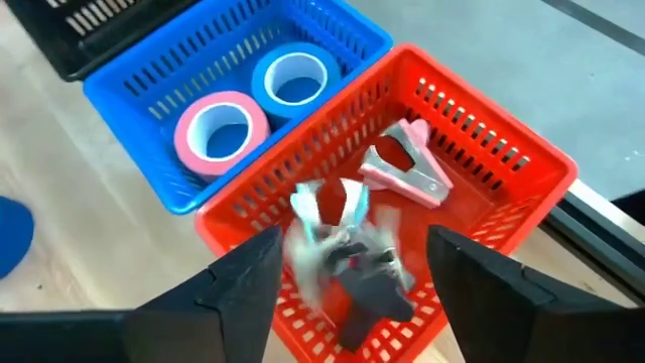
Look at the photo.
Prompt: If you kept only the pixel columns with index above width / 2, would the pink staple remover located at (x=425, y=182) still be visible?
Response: yes

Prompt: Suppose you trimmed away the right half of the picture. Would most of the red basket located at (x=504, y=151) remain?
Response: no

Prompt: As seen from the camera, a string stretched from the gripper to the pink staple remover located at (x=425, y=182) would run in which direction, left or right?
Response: right

